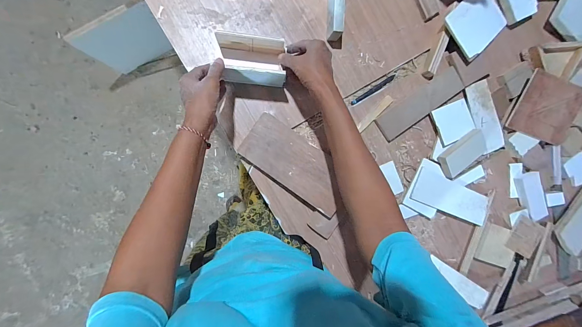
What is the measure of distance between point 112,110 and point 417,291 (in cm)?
129.9

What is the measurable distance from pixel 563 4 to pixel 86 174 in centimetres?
163.3

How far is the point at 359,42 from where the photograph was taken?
505mm

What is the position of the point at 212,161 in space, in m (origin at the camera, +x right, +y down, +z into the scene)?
(-0.362, -0.012, 1.205)

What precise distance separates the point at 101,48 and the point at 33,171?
607 mm

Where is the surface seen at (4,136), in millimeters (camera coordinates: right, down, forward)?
(-1196, -114, 1087)

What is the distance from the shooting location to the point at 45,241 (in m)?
1.14

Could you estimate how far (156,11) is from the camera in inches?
17.94

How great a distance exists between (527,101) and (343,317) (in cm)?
57.5

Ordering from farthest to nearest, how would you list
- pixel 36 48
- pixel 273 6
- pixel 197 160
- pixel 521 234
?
pixel 36 48 → pixel 521 234 → pixel 273 6 → pixel 197 160

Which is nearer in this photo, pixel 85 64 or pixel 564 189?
pixel 564 189

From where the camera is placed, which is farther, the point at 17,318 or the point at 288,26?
the point at 17,318

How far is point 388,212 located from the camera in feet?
1.12

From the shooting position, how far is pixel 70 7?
1.13 meters

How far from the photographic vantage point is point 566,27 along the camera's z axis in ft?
1.76

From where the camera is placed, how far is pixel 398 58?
52.2 cm

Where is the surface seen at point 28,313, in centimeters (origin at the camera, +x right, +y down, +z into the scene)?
(-116.7, 66.9, 115.9)

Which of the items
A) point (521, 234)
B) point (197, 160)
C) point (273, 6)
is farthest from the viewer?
point (521, 234)

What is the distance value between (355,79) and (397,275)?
0.37 metres

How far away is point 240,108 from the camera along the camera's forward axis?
19.05 inches

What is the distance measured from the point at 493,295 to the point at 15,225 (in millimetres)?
1738

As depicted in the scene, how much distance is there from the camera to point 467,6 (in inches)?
20.12

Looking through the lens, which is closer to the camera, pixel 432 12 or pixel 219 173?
pixel 432 12
